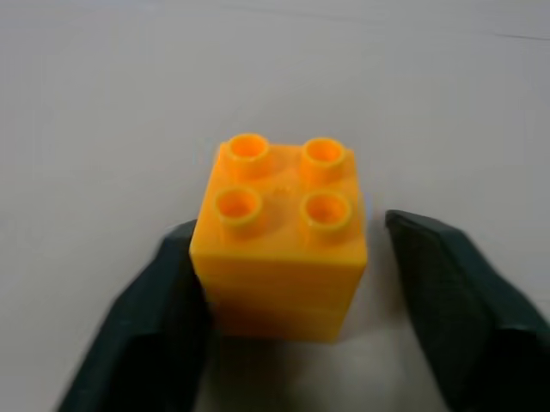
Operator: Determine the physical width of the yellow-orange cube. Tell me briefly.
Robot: Roughly 1.3 inches.
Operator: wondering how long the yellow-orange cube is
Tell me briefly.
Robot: 1.8 inches end to end.
